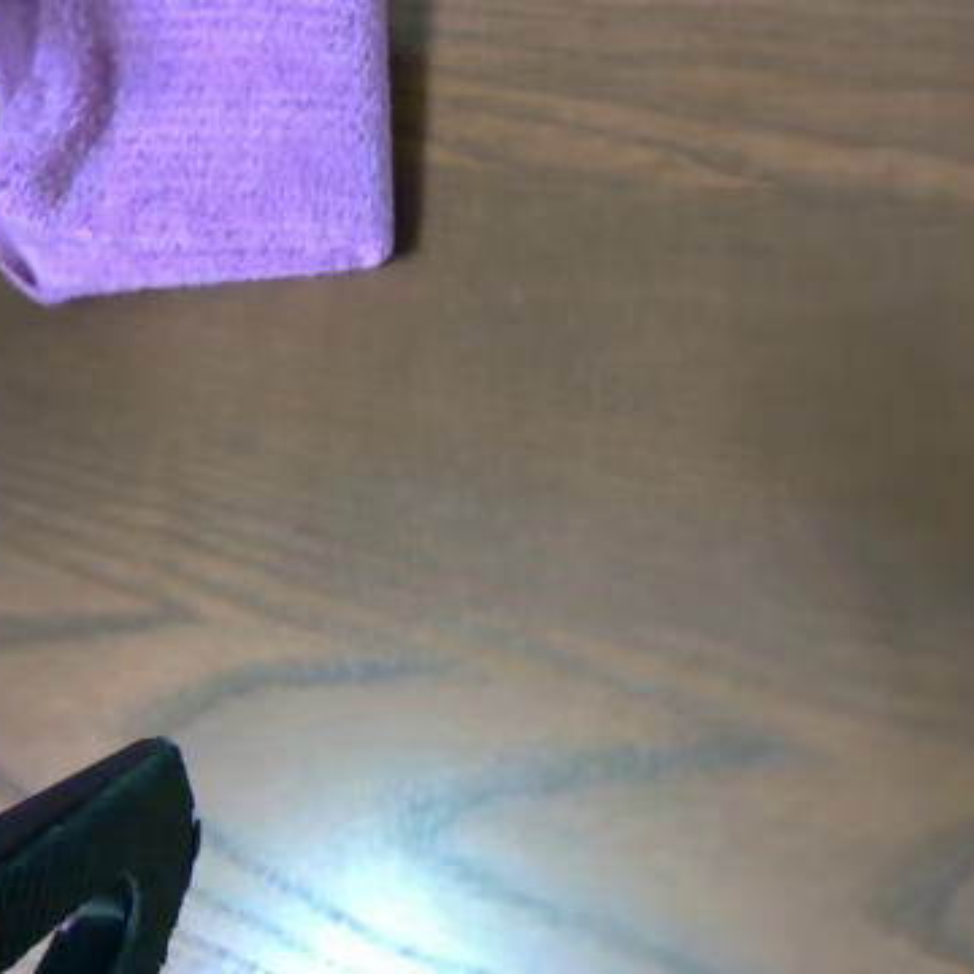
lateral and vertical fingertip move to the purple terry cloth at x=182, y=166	14.7 centimeters to the left, 4.6 centimeters up
